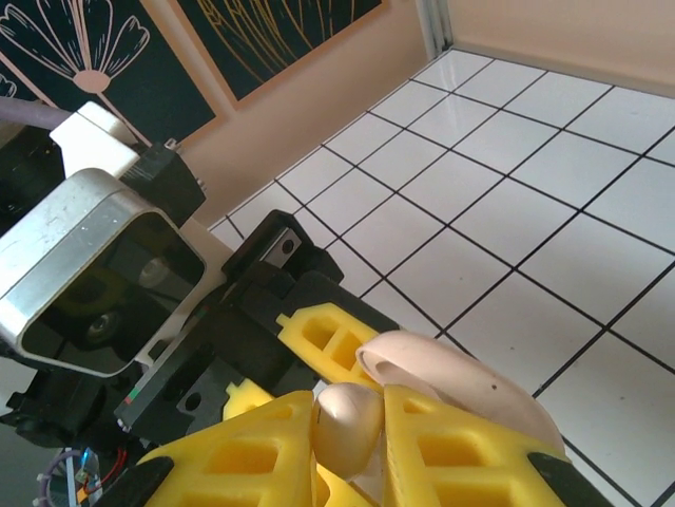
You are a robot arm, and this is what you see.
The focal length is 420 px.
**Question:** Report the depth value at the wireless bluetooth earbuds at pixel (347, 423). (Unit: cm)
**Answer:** 7.8 cm

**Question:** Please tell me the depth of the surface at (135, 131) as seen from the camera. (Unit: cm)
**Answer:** 61.9 cm

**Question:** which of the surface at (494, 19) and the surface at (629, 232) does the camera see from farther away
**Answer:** the surface at (494, 19)

